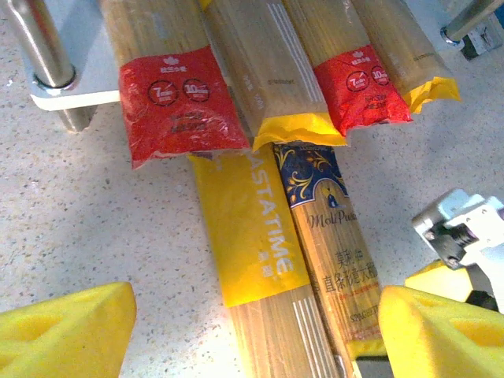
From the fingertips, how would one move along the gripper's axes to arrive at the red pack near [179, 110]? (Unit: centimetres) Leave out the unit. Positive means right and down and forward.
[-5.5, -2.4, +14.9]
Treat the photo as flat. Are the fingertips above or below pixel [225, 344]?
above
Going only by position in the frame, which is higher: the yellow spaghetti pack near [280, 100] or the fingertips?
the yellow spaghetti pack near [280, 100]
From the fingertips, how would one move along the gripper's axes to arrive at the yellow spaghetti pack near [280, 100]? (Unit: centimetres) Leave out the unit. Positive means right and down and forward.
[+1.8, -2.4, +18.4]
